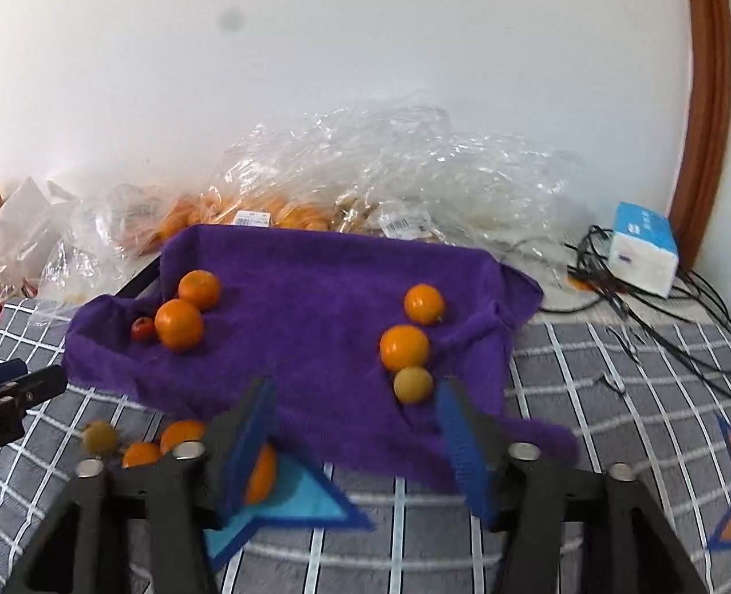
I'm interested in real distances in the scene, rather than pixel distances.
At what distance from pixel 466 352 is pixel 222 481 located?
20.5cm

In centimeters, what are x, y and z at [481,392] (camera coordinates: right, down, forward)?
(7.1, 5.8, 20.1)

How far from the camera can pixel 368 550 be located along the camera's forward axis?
0.493 ft

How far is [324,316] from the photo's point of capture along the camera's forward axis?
292 mm

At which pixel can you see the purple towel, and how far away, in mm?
[304,327], 283 mm

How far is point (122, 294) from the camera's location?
0.906 feet

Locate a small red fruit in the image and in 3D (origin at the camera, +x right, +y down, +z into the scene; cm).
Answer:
(142, 329), at (-19.0, 2.9, 25.6)

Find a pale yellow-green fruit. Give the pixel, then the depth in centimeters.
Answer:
(413, 385), 21.5 centimeters

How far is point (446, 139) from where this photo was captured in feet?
1.201

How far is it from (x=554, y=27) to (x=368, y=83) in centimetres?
26.5

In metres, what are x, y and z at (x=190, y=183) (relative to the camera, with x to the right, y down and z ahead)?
(-0.276, -0.179, 0.489)

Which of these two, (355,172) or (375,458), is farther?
(355,172)

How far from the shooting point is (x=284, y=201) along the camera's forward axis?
403 millimetres

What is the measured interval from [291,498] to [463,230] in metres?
0.305

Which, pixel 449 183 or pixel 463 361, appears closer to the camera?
pixel 463 361

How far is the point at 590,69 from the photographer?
1.068 feet

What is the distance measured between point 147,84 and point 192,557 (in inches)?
23.50

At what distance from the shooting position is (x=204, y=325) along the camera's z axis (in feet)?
0.857

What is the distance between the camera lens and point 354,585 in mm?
134

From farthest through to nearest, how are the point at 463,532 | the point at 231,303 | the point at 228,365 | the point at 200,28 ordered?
1. the point at 200,28
2. the point at 231,303
3. the point at 228,365
4. the point at 463,532
